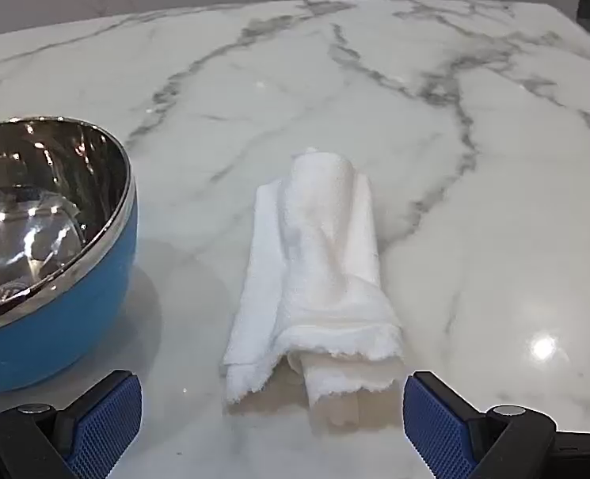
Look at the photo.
the point at <108, 432> distance from viewpoint	10.8 cm.
the point at <481, 441> camera range	9.6 cm.
estimated depth of the point at <213, 357>	23.0 cm.
closer: the point at <436, 165> or the point at <147, 39>	The point at <436, 165>.
sensor-to-point at <341, 134> distance	35.9 cm.
the point at <152, 106> camera depth	39.4 cm.
d(the point at <108, 432>, the point at <341, 134>)	27.9 cm.
